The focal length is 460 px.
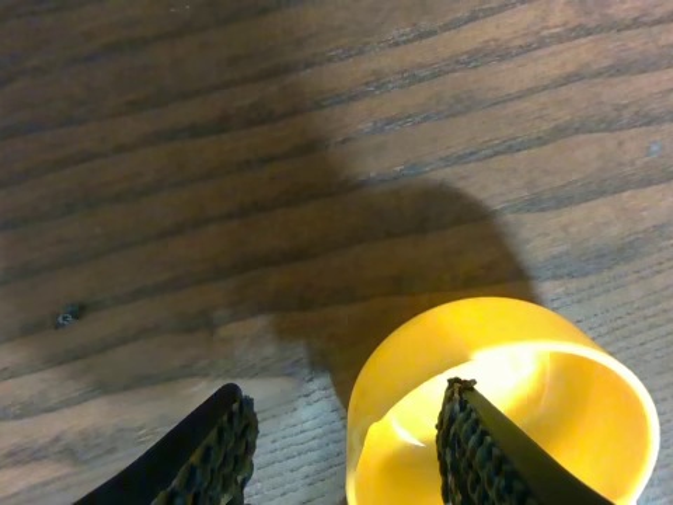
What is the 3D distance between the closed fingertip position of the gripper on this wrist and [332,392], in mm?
24

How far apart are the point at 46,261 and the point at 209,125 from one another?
0.157 ft

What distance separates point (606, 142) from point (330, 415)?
9.9cm

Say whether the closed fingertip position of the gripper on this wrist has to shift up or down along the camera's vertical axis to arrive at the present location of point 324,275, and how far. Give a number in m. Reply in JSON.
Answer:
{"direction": "up", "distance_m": 0.028}

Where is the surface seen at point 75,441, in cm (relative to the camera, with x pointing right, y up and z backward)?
(-6.5, -4.7, -11.4)

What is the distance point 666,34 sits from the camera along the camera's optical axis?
106mm

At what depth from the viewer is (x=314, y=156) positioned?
4.10 inches

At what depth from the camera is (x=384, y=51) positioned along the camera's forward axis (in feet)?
0.330

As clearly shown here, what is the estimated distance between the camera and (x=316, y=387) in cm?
11.8

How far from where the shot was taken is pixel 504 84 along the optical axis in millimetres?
105

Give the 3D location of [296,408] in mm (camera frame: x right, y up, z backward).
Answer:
(-10, -41, -119)

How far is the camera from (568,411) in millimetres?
112

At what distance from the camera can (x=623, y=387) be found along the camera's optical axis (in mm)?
92

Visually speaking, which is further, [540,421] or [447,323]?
[540,421]

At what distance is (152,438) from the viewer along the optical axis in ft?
0.381

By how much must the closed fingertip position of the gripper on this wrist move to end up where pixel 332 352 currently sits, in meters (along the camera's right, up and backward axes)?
(-0.003, 0.008, -0.021)

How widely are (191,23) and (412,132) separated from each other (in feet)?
0.174

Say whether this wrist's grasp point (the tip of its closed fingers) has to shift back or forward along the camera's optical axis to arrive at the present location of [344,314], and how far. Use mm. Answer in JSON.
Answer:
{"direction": "forward", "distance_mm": 19}

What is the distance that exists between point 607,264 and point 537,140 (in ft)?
0.130

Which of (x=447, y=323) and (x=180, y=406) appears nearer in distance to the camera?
(x=447, y=323)

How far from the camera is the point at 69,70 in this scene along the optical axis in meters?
0.095

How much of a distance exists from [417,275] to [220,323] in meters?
0.050

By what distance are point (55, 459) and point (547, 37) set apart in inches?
6.19

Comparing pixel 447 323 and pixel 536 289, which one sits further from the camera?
pixel 536 289

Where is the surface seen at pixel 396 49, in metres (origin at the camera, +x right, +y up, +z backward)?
(0.013, 0.045, -0.101)
